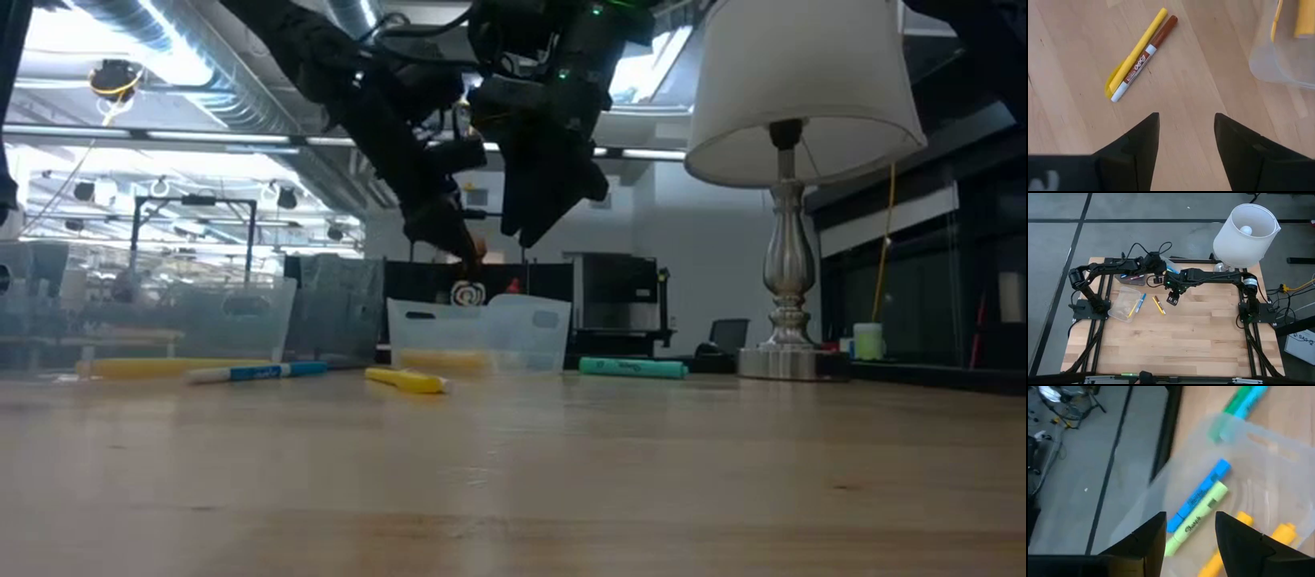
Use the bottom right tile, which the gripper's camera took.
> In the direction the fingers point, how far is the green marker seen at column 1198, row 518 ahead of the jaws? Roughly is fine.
0.10 m.
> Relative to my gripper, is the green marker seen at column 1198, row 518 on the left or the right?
I'd say right.
